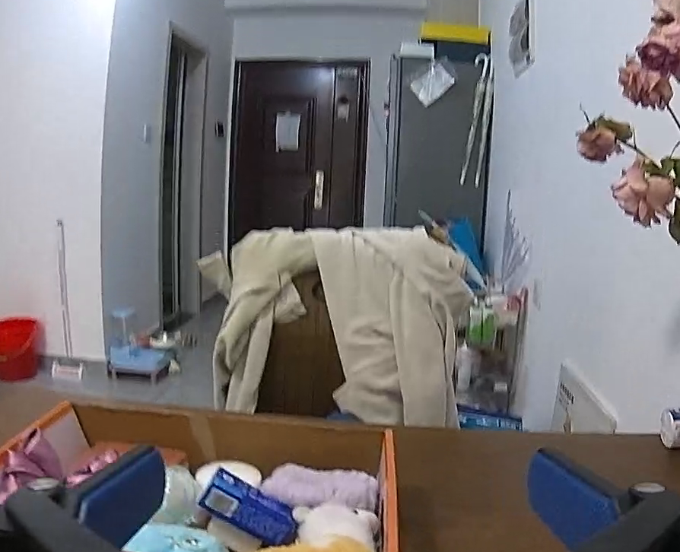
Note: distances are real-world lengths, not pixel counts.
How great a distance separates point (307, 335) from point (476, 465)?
66.7 centimetres

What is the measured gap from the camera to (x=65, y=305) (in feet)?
9.306

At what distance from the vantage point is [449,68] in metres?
2.938

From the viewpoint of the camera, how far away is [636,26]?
3.375 ft

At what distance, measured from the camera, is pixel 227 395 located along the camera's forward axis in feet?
4.002

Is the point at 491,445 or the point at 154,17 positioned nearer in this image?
the point at 491,445

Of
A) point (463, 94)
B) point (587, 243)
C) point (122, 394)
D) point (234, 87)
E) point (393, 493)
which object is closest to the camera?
point (393, 493)

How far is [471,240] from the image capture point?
2.915m

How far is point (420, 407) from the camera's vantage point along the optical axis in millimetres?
1131

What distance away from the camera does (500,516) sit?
48.1 cm

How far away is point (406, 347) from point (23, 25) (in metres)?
2.898

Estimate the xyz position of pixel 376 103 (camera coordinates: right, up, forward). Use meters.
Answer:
(0.311, 1.492, 4.716)

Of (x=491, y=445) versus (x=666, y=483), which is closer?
(x=666, y=483)

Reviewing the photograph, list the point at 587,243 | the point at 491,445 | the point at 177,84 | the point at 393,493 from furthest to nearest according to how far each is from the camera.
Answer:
the point at 177,84 > the point at 587,243 > the point at 491,445 > the point at 393,493

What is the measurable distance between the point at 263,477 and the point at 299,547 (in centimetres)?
17.9

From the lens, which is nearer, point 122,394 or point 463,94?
point 122,394

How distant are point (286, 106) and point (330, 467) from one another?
4610 millimetres

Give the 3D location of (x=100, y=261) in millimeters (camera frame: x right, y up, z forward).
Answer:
(-1254, 93, 2791)

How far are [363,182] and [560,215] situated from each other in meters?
3.274

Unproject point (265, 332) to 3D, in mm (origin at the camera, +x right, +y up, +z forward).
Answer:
(-159, -119, 1192)

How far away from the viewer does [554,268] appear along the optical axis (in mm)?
1694

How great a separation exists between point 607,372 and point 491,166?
75.45 inches

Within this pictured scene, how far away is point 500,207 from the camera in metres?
2.633
